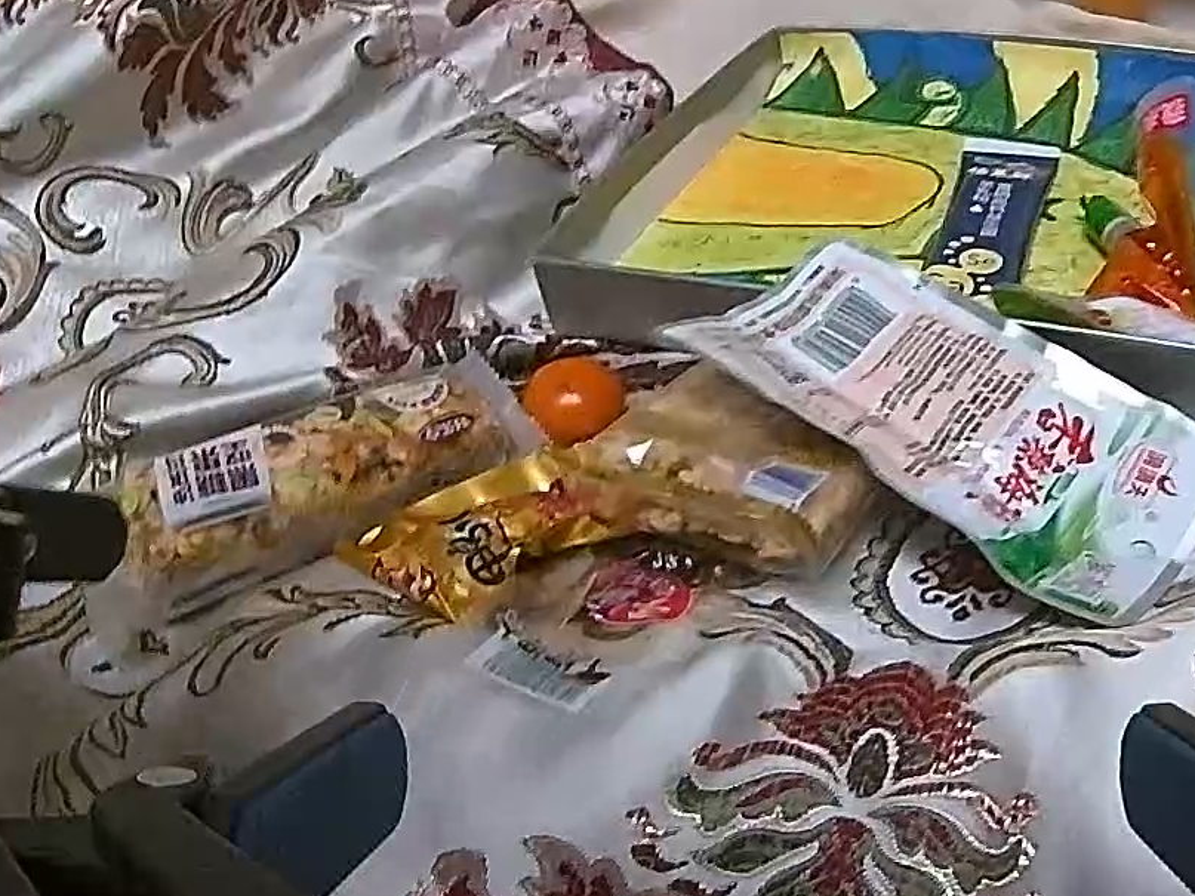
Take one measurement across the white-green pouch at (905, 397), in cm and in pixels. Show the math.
True size ≈ 15.7 cm
Endpoints: (737, 308), (1194, 551)
Size in the image = √((1194 - 737)² + (551 - 308)²) = 518 px
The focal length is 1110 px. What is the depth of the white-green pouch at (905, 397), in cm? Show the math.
Depth = focal length × true size / size in the image = 1110 × 15.7 / 518 = 33.6 cm
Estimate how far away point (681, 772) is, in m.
0.220
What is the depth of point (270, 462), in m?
0.290
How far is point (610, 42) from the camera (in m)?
0.552
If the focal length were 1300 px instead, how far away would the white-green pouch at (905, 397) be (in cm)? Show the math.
Depth = focal length × true size / size in the image = 1300 × 15.7 / 518 = 39.4 cm
